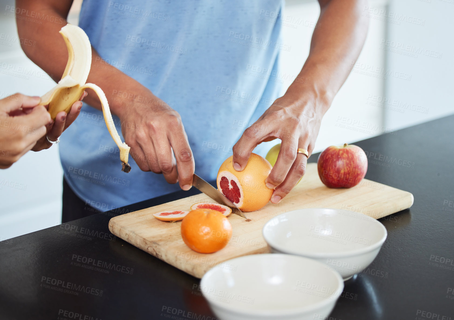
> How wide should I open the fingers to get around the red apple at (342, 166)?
8.2 centimetres
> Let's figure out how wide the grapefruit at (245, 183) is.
9.2 centimetres
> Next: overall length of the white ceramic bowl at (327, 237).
15.5 centimetres
